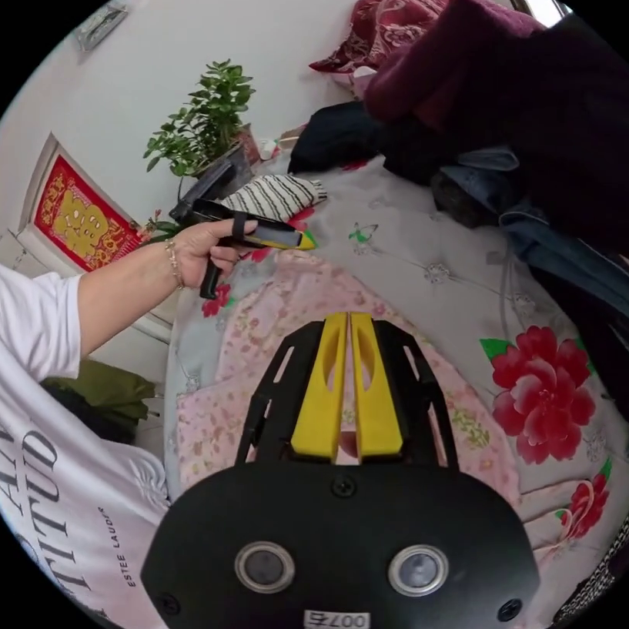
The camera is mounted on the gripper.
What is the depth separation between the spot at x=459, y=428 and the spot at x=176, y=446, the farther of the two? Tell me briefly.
The spot at x=176, y=446 is 13.6 centimetres farther back.

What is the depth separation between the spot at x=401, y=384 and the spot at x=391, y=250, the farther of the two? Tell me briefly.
The spot at x=391, y=250 is 22.0 centimetres farther back.

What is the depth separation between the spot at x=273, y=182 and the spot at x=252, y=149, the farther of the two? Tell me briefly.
The spot at x=252, y=149 is 27.4 centimetres farther back.

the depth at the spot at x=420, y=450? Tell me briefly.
5.2 centimetres, roughly.

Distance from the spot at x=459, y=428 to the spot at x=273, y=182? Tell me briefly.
I get 62.4 centimetres.

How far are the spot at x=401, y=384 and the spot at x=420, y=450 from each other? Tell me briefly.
2.6 centimetres or so.

